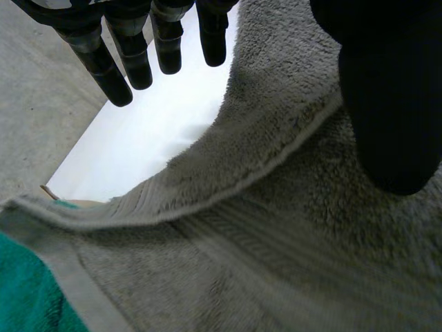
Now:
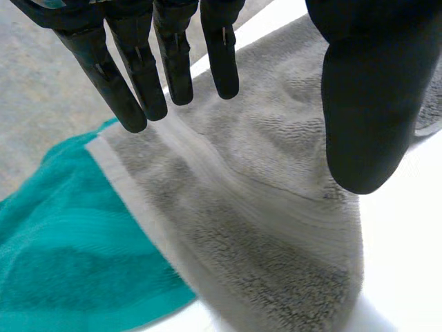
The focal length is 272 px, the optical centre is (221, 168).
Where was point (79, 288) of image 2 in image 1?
out of view
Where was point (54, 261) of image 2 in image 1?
out of view
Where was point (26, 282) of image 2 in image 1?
out of view
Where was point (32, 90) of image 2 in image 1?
out of view
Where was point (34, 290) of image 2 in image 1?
out of view
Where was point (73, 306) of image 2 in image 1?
out of view
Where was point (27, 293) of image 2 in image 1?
out of view
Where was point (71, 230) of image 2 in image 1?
out of view
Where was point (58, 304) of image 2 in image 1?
out of view
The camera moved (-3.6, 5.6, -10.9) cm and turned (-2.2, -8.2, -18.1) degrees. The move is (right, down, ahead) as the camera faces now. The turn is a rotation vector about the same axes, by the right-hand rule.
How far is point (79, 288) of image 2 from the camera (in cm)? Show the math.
Match in image 1: out of view, so can't triangulate
Depth ≈ 21.1 cm
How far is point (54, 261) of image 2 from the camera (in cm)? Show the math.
Match in image 1: out of view, so can't triangulate
Depth ≈ 22.0 cm
